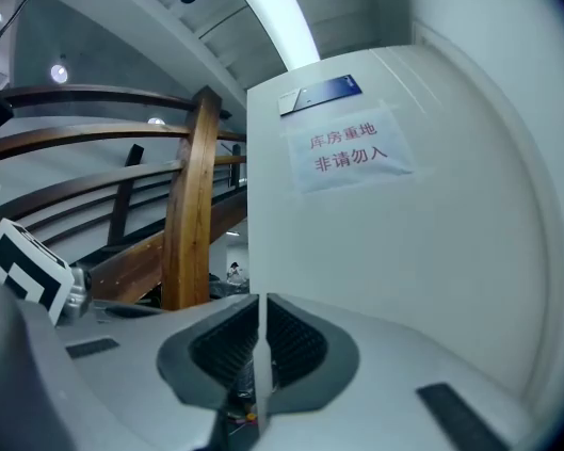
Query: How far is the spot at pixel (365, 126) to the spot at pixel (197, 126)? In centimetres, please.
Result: About 74.4 centimeters, straight-line.
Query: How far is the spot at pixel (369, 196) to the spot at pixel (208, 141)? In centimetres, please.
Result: About 78.1 centimeters, straight-line.
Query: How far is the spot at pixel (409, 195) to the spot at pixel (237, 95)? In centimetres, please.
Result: About 117.4 centimeters, straight-line.
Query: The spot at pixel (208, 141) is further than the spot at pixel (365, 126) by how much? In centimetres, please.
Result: 34.7 centimeters, approximately.
